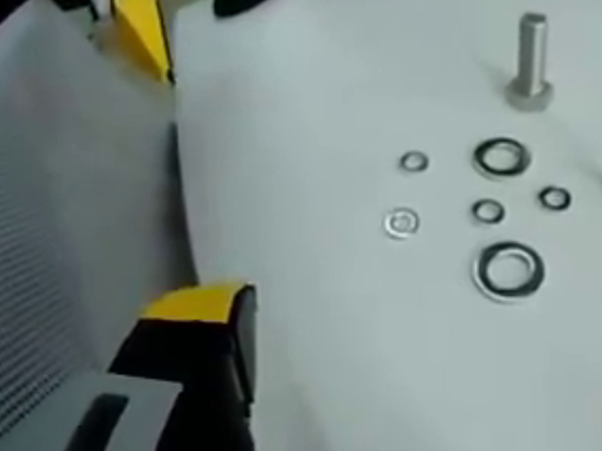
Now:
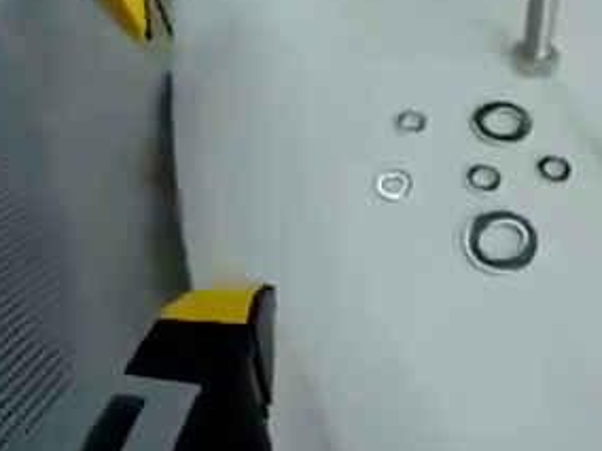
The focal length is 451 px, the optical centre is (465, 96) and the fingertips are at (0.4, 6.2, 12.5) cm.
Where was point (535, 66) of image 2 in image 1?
[530, 102]
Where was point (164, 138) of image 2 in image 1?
[174, 188]
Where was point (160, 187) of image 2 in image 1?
[173, 235]
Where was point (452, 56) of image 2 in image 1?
[449, 96]
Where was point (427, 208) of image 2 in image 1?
[434, 244]
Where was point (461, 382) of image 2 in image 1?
[476, 407]
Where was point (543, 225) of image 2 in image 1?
[548, 253]
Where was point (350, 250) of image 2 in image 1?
[362, 288]
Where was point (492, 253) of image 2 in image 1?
[501, 282]
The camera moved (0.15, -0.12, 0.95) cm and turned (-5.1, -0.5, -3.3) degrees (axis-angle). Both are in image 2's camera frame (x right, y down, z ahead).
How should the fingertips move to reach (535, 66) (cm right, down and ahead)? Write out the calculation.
Same point in image 1: (530, 102)
Lens distortion: small
With the camera's turn undone = (530, 102) rotated by (5.1, 0.5, 3.3) degrees = (535, 66)
Parallax in x = 535 - 535 = 0 px, too small to triangulate
Estimated depth ≈ 29.8 cm
Right of the camera = (x - centre x) · depth / focal length = (535 - 465) · 29.8 / 451 = 4.6 cm
Down from the camera = (y - centre y) · depth / focal length = (66 - 96) · 29.8 / 451 = -2.0 cm
Offset = (right, down, depth) - fingertips = (4.6, -2.0, 29.8) - (0.4, 6.2, 12.5) = (4.2, -8.2, 17.3) cm
Would the fingertips close on that exact spot? no
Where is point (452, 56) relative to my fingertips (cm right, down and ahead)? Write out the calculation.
Same point in image 1: (449, 96)
Lens distortion: small
With the camera's turn undone = (449, 96) rotated by (5.1, 0.5, 3.3) degrees = (454, 55)
Parallax in x = 454 - 452 = 2 px, too small to triangulate
Estimated depth ≈ 31.9 cm
Right of the camera = (x - centre x) · depth / focal length = (452 - 465) · 31.9 / 451 = -0.9 cm
Down from the camera = (y - centre y) · depth / focal length = (56 - 96) · 31.9 / 451 = -2.8 cm
Offset = (right, down, depth) - fingertips = (-0.9, -2.8, 31.9) - (0.4, 6.2, 12.5) = (-1.3, -9.0, 19.4) cm
Would the fingertips close on that exact spot? no
